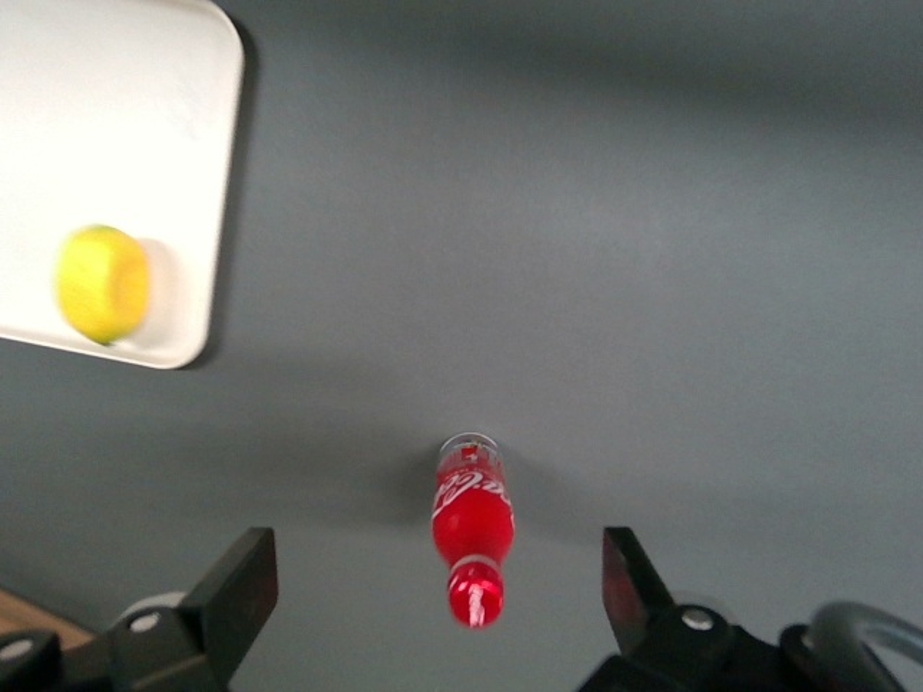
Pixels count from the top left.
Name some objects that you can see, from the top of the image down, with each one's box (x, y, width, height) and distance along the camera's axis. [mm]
1. white tray: [0, 0, 244, 369]; 401 mm
2. yellow lemon: [56, 225, 94, 120]; 373 mm
3. red Coca-Cola bottle: [431, 434, 84, 195]; 317 mm

